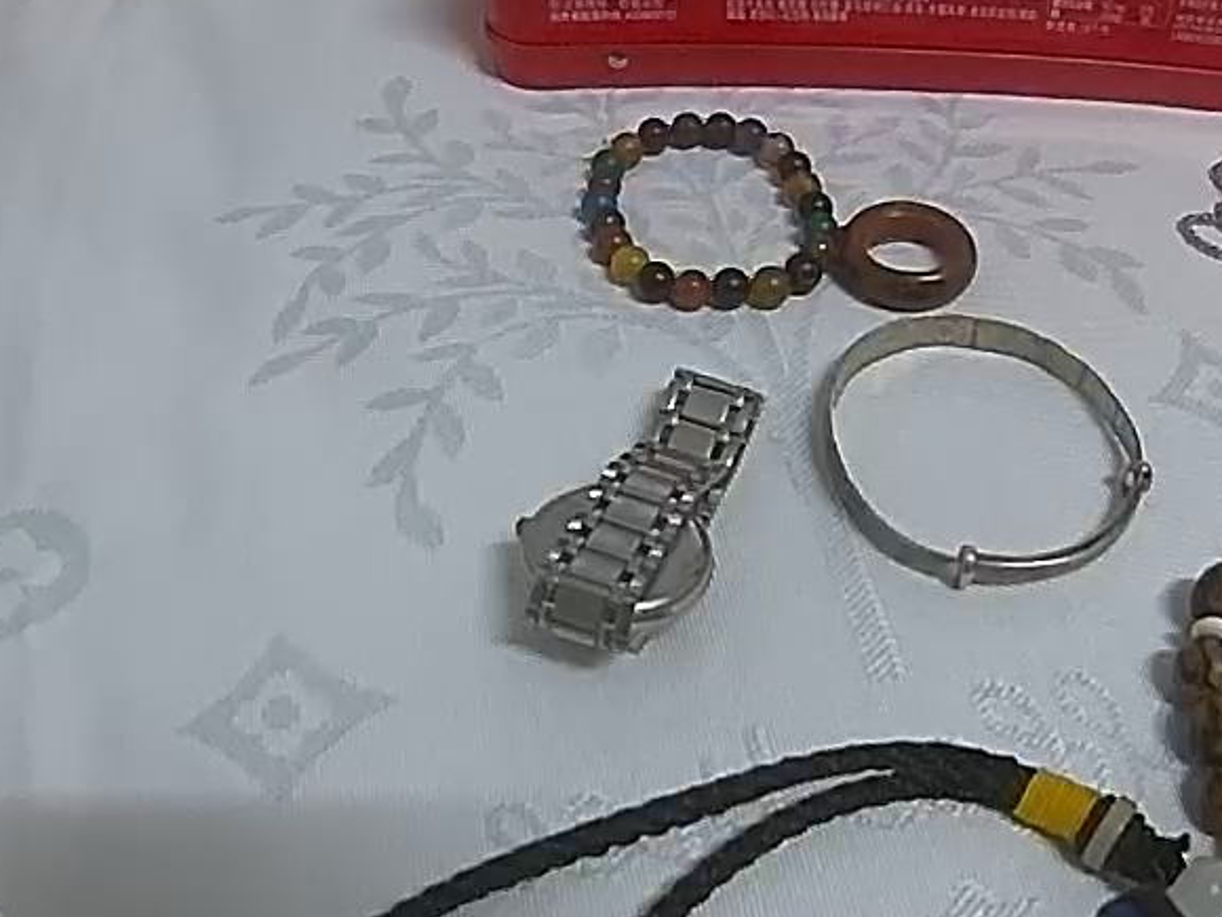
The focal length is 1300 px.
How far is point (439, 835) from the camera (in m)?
0.188
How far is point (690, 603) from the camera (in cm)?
21.1
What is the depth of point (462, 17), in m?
0.349
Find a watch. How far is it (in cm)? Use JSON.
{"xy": [618, 559], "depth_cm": 20.2}
